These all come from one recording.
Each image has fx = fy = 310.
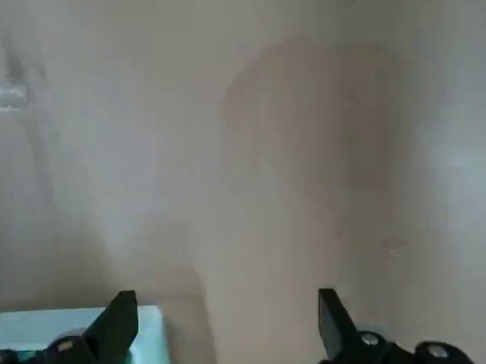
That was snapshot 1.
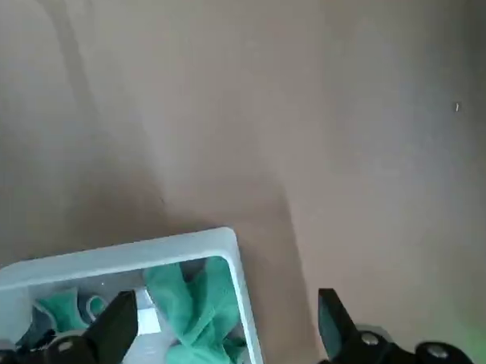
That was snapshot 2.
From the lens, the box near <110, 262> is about 31.5 centimetres away.
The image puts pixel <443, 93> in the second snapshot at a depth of 33.4 centimetres.
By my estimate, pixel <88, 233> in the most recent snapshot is 39.7 centimetres from the camera.
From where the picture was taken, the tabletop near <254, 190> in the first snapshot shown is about 41.6 centimetres away.
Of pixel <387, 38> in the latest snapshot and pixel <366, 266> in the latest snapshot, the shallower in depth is pixel <387, 38> in the latest snapshot.
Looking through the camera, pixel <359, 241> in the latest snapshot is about 37.6 centimetres away.
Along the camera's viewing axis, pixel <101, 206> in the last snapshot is 38.8 centimetres out.
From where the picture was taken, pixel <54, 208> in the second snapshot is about 39.3 centimetres away.
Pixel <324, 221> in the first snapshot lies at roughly 41.4 centimetres from the camera.
